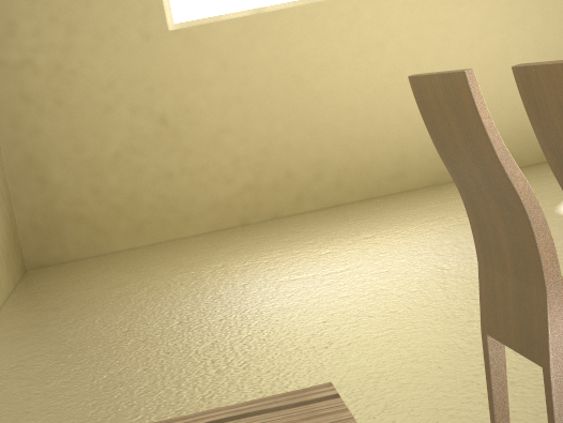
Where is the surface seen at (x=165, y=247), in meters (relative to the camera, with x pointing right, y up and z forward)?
(-0.84, -0.26, 6.83)

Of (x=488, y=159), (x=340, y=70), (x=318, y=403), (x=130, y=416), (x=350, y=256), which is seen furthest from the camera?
(x=340, y=70)

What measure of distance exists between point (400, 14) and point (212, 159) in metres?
1.79

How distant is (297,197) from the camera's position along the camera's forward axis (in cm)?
718

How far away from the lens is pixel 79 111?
6875 mm

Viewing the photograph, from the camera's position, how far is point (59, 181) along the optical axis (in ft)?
22.7

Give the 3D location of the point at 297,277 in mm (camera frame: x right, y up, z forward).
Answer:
(80, -347, 5062)

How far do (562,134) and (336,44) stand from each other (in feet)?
18.5

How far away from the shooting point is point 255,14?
706 cm

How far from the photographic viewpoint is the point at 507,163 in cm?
190

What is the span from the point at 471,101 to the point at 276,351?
2.11 meters

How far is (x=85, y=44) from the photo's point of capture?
6822 millimetres

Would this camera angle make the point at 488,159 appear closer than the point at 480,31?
Yes

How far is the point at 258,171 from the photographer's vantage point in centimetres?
712

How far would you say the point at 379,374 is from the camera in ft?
10.9

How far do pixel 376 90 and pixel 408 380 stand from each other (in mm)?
4223

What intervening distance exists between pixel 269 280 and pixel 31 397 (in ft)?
5.45

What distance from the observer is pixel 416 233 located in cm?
562

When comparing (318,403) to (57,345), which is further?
(57,345)

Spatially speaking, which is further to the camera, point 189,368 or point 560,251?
point 560,251

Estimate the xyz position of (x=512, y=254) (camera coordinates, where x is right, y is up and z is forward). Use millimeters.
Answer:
(492, -90, 2071)

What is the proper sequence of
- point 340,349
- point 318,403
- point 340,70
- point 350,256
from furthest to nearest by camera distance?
point 340,70, point 350,256, point 340,349, point 318,403

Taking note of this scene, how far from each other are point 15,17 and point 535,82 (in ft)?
19.0
